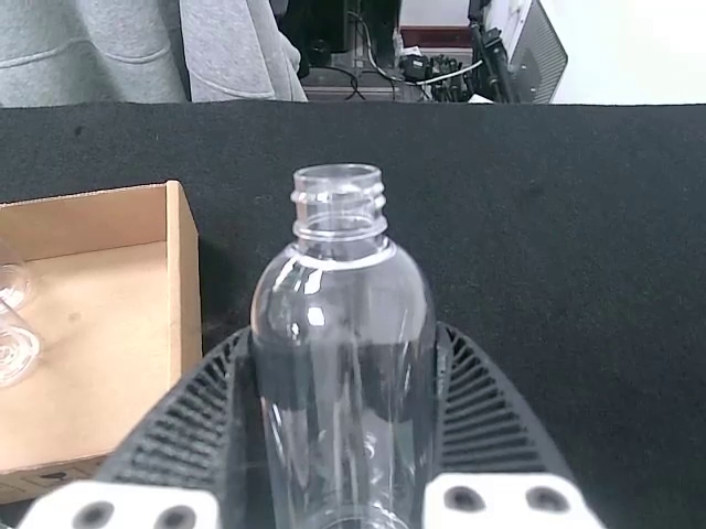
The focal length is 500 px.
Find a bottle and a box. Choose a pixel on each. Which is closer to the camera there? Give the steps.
Bottle: pixel (342, 314), depth ~ 12.4 cm
Box: pixel (111, 256), depth ~ 33.4 cm
Compare the depths: 12.4 < 33.4
Closer to the camera: bottle
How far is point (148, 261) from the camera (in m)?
0.331
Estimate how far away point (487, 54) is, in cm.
120.2
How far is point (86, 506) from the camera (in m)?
0.088
